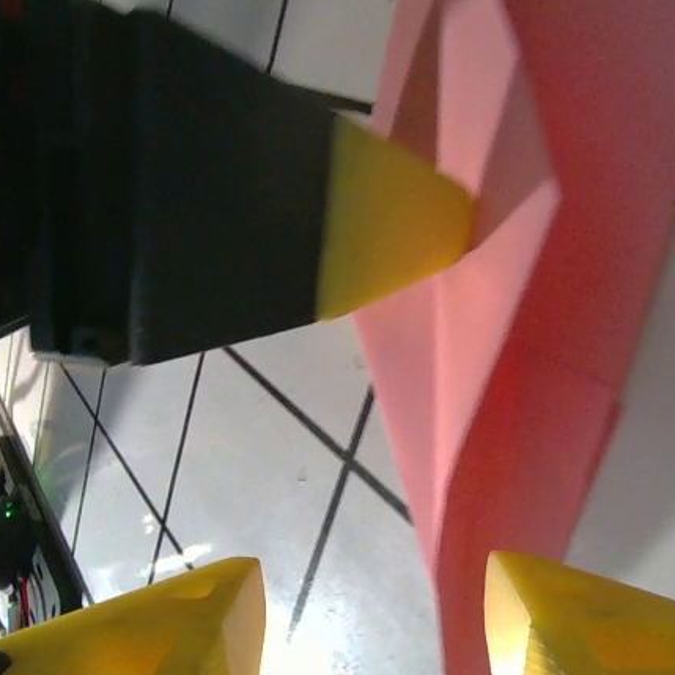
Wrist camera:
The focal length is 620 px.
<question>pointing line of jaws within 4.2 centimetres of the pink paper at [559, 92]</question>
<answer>no</answer>
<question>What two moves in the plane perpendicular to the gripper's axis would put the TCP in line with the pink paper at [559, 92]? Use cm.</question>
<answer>The gripper should go 4.3 centimetres right and 6.4 centimetres up.</answer>
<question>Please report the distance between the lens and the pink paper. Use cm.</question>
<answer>It's 13.9 centimetres away.</answer>
